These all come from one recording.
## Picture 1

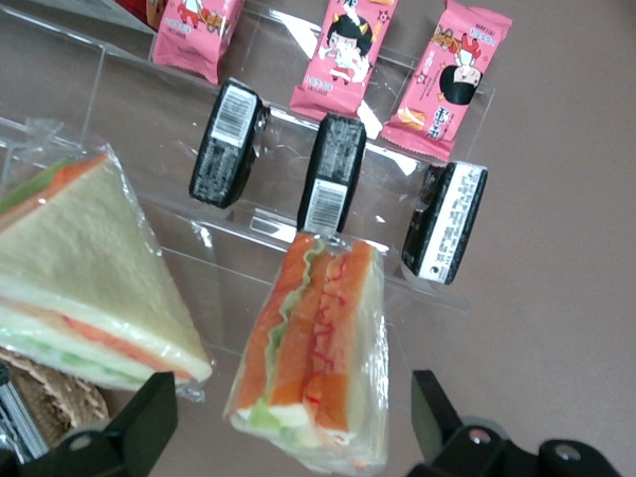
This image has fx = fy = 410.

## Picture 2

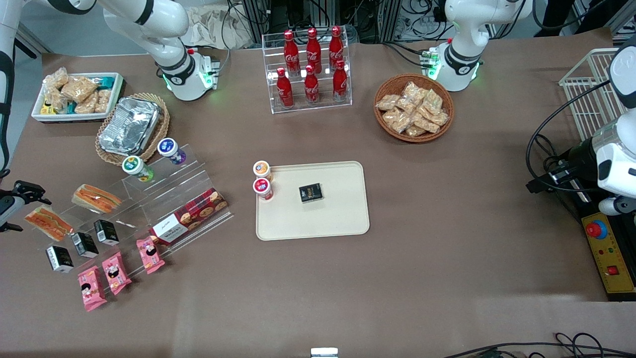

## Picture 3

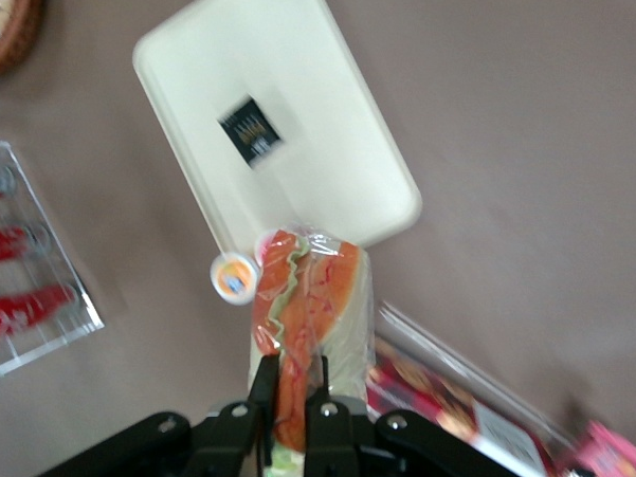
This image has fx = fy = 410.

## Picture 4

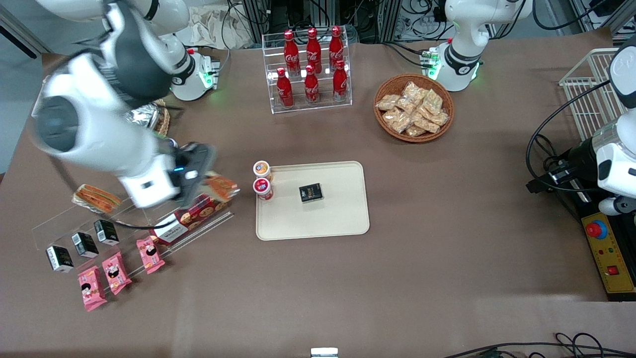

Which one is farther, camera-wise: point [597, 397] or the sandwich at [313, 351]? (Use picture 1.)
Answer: Point [597, 397].
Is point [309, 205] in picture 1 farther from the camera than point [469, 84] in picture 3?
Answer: No.
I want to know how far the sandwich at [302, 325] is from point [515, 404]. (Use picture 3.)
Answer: 441 millimetres.
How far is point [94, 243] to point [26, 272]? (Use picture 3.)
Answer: 115 millimetres.
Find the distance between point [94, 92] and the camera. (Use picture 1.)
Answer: 376 millimetres.
